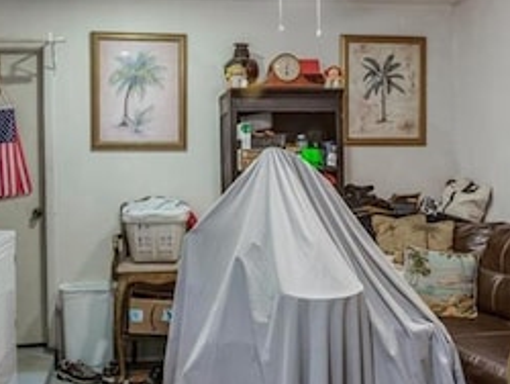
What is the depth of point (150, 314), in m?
4.008
